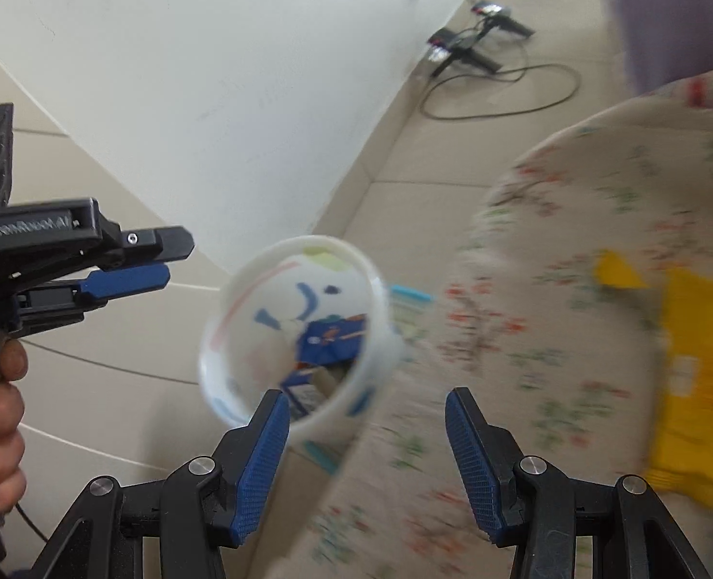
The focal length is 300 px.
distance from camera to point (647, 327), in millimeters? 131 mm
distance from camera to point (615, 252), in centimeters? 15.9 cm
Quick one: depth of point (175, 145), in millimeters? 407 mm
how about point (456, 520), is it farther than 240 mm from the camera no
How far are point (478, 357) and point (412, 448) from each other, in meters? 0.065 m
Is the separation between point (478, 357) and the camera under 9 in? yes
